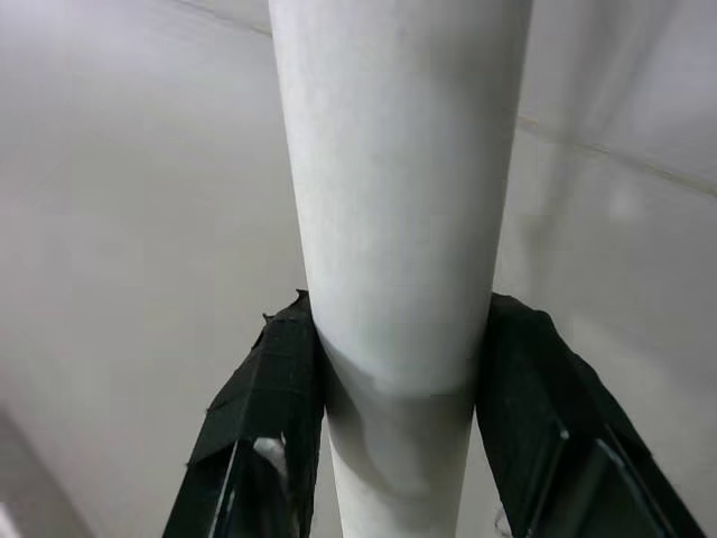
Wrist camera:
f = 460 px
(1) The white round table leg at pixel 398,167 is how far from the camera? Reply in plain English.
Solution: It's about 6.1cm away.
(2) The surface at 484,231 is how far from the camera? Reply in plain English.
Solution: It's about 6.8cm away.
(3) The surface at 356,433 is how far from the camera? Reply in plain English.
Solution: It's about 8.5cm away.
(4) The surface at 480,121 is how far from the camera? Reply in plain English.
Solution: It's about 6.0cm away.
